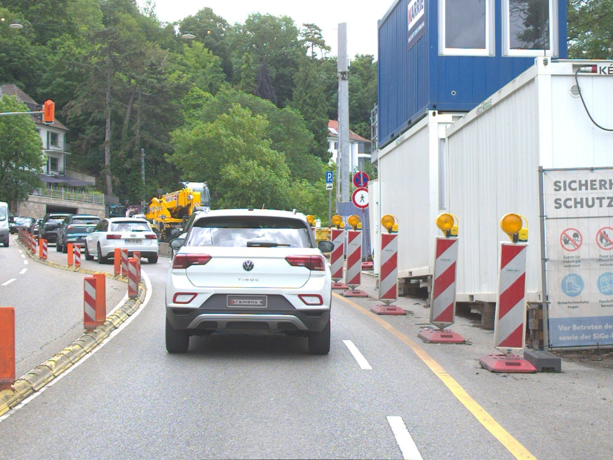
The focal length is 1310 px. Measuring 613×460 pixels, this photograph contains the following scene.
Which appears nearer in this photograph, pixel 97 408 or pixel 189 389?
pixel 97 408

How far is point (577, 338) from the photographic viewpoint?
42.8 ft

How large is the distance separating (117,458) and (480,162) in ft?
39.3

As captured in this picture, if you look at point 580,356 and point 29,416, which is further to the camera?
point 580,356

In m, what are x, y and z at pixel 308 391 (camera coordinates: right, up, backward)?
(0.02, -1.39, -11.39)

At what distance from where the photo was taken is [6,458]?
26.8ft

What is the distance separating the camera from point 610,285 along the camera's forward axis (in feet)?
42.7

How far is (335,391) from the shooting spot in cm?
1144

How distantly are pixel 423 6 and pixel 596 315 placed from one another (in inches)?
491

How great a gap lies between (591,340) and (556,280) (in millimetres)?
2004

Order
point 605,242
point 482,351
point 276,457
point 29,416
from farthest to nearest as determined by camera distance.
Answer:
point 482,351 > point 605,242 > point 29,416 > point 276,457

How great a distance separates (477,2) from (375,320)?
9.42m

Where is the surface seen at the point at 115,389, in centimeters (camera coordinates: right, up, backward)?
(-165, -137, -1136)

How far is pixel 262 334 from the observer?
43.1 feet

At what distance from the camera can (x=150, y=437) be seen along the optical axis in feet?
29.3

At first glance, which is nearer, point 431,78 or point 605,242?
point 605,242

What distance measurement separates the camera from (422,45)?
2457cm

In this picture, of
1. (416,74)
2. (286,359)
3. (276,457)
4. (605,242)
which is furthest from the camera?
(416,74)

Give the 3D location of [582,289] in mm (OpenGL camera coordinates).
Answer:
(2725, -586, -13006)

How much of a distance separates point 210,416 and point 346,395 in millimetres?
1584

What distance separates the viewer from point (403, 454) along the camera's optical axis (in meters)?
8.49

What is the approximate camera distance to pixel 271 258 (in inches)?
518

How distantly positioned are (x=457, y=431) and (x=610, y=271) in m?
4.23
